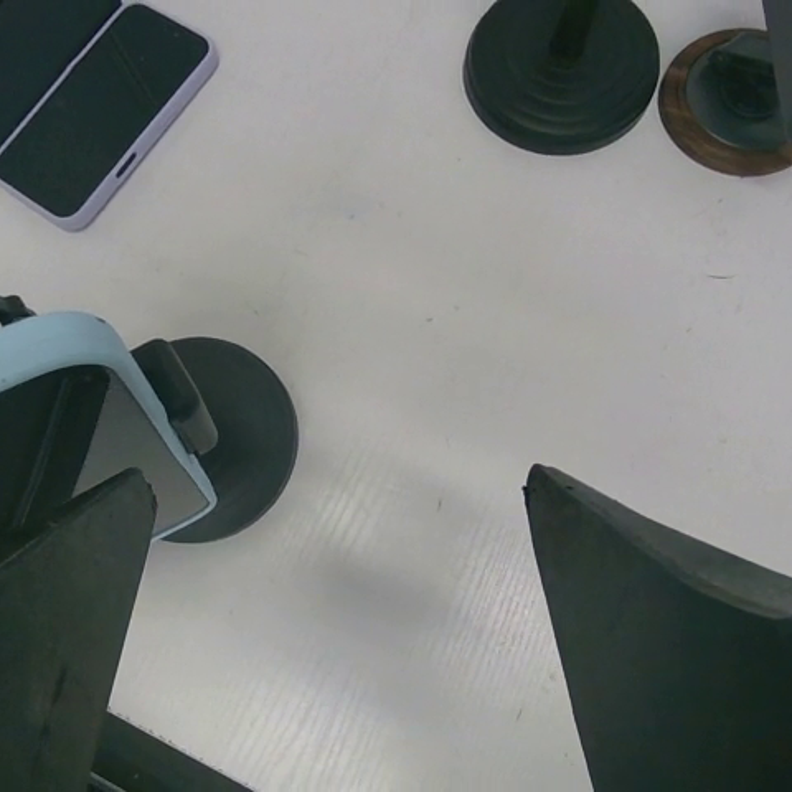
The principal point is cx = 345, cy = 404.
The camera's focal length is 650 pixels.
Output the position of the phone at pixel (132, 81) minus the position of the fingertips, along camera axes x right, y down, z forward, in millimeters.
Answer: (-130, -217, 244)
